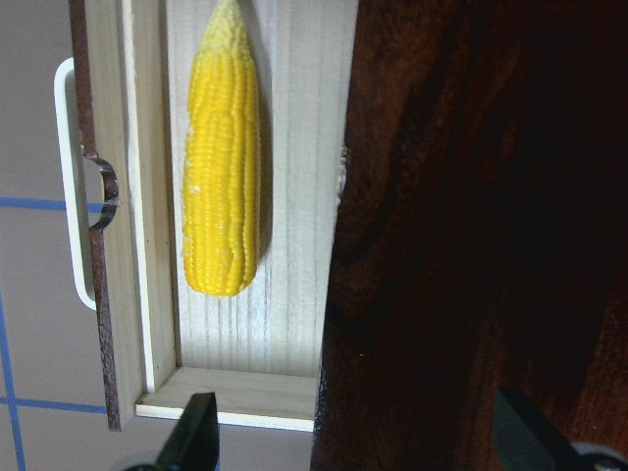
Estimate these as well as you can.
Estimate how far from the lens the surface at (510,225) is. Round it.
Approximately 23 cm.

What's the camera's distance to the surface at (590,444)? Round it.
I'd say 26 cm.

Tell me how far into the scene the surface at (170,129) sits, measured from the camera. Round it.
The camera is 31 cm from the surface at (170,129).

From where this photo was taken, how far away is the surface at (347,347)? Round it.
25 cm from the camera.

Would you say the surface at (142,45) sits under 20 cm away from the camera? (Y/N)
N

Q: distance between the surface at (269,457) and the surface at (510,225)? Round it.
It comes to 42 cm.

